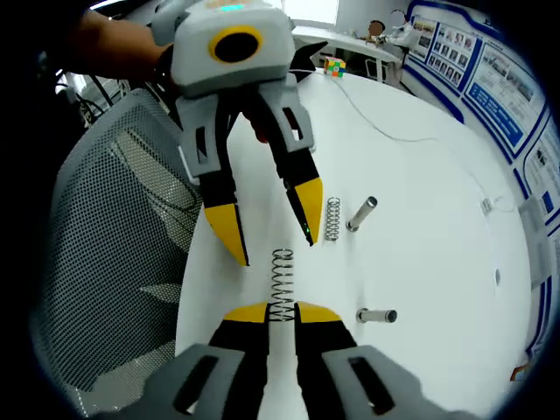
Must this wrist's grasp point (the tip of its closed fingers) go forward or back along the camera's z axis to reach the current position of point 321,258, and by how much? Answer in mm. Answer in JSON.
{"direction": "forward", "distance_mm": 70}

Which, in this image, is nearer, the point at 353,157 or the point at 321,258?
the point at 321,258

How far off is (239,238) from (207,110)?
0.090 meters

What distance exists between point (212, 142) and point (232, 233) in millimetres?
61

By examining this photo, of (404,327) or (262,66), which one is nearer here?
(262,66)

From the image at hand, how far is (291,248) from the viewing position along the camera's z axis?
20.0cm

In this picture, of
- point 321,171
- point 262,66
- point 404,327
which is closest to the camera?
point 262,66

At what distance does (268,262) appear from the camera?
0.629ft

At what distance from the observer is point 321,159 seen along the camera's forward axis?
0.262m

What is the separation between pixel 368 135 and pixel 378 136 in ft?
0.072

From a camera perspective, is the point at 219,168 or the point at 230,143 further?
the point at 230,143

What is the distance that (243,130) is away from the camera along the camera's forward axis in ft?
0.947

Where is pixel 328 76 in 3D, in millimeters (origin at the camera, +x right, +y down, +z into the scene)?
(142, -437, 445)

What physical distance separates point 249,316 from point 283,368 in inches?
4.64

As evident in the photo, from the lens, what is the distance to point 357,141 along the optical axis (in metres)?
0.289

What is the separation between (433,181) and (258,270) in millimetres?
344

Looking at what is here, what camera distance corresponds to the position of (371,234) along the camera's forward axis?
0.689ft

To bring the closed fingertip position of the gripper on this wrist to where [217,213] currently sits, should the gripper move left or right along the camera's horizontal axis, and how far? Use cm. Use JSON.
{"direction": "left", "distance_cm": 4.6}

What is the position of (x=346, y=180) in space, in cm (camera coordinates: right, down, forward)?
(8.8, -4.9, 24.6)

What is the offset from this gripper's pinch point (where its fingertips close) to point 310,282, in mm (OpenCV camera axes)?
(24, 8, 58)

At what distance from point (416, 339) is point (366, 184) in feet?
0.753

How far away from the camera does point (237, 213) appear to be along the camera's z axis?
12.0 centimetres

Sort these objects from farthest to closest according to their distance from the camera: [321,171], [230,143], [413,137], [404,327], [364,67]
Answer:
[364,67]
[413,137]
[230,143]
[321,171]
[404,327]

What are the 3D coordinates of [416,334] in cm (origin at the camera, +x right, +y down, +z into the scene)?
(16.6, 14.9, 14.9)

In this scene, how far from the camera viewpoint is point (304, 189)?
0.404ft

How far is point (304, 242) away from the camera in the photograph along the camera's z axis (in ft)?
0.667

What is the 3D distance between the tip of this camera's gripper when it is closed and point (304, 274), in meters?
0.065
